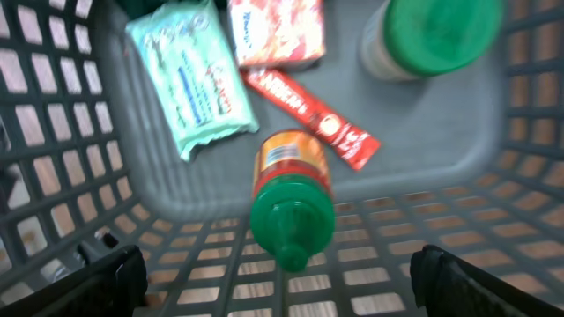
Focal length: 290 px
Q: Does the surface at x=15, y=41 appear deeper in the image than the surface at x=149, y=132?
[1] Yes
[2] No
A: [2] No
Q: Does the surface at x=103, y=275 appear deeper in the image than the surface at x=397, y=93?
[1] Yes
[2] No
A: [2] No
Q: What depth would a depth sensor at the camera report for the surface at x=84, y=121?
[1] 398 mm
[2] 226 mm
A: [2] 226 mm
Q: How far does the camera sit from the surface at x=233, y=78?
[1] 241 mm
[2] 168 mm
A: [1] 241 mm
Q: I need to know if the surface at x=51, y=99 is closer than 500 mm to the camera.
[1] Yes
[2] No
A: [1] Yes
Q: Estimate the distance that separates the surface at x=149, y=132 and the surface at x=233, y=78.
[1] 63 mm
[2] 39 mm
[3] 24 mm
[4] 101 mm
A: [4] 101 mm
